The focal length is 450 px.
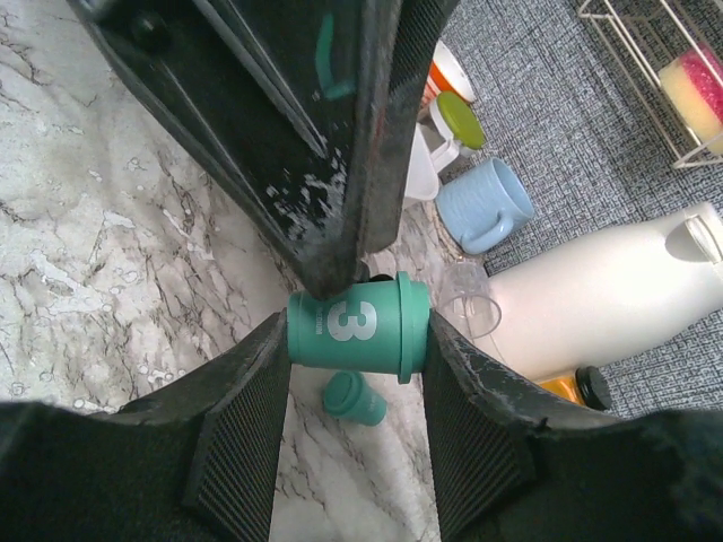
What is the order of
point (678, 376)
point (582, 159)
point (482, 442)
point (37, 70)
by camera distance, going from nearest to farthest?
point (482, 442) → point (37, 70) → point (678, 376) → point (582, 159)

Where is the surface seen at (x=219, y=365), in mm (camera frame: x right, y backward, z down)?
(-32, -98, 20)

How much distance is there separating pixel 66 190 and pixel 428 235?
14.74 inches

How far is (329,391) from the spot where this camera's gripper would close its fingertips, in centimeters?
18.7

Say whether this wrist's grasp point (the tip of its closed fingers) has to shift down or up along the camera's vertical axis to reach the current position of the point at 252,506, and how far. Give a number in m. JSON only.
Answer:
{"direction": "down", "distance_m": 0.030}

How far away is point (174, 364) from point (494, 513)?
236mm

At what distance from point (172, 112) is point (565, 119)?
23.69 inches

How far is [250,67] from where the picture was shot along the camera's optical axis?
95 mm

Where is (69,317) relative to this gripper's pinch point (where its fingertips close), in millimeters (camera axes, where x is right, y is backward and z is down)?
(-153, -88, 6)

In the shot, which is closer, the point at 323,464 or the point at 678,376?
the point at 323,464

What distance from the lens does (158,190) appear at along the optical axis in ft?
1.008

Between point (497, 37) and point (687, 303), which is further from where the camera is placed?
point (497, 37)

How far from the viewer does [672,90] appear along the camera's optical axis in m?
0.397

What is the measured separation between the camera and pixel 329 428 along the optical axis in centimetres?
32.1

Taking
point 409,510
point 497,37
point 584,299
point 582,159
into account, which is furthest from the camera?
point 497,37

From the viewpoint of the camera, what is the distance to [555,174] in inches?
23.40

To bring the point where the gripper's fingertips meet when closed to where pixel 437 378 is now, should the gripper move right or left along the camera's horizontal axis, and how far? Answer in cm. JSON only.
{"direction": "right", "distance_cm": 2.5}

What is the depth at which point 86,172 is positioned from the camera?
0.908ft

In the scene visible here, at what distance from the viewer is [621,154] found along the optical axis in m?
0.543

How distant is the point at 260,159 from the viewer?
0.335 ft

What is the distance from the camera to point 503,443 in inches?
2.50

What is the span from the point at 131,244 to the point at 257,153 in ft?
0.702

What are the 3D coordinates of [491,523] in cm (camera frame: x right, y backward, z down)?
(2.2, -7.4, 4.2)

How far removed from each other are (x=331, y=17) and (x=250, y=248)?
0.871 feet

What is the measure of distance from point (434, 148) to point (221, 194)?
32.2cm

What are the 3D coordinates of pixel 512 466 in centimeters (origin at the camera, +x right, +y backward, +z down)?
(2.0, -6.0, 2.6)

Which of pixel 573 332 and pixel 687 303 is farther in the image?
pixel 573 332
